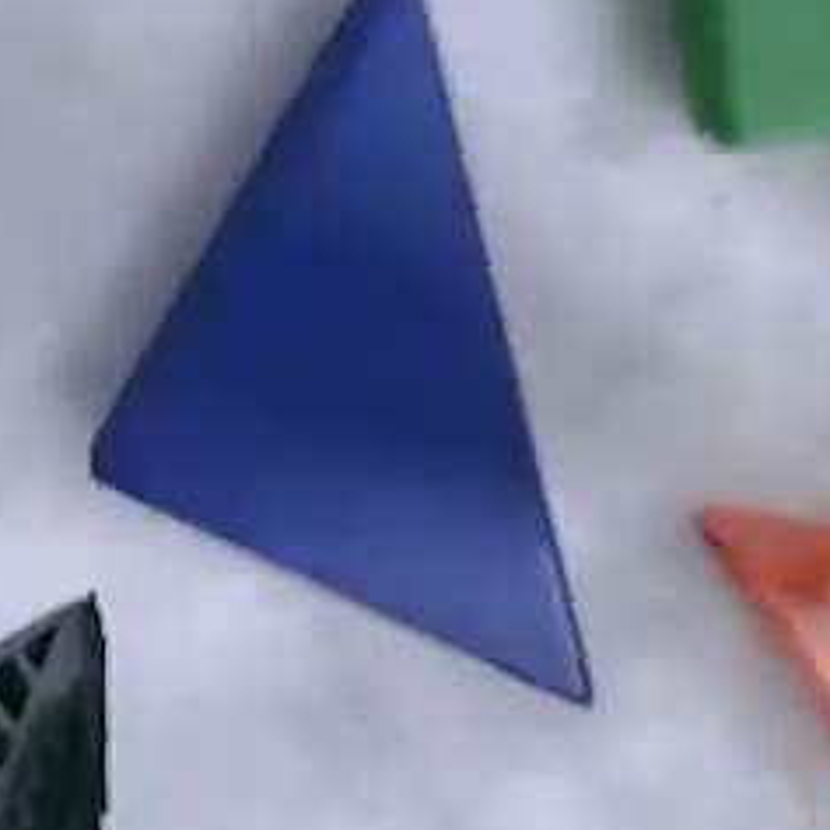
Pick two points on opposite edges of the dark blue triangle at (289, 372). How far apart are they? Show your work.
Physical size ≈ 3.3 cm
Edge pixels: (107, 417), (502, 321)
Size in the image = √((502 − 107)² + (417 − 321)²) = 406 px
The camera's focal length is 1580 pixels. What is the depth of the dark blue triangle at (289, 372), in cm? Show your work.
Distance = focal length × physical size / size in the image = 1580 × 3.3 / 406 = 12.8 cm
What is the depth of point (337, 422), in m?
0.127
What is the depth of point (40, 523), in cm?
13.6
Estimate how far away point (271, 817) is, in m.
0.146
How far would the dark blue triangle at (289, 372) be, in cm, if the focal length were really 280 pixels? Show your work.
Distance = focal length × physical size / size in the image = 280 × 3.3 / 406 = 2.3 cm
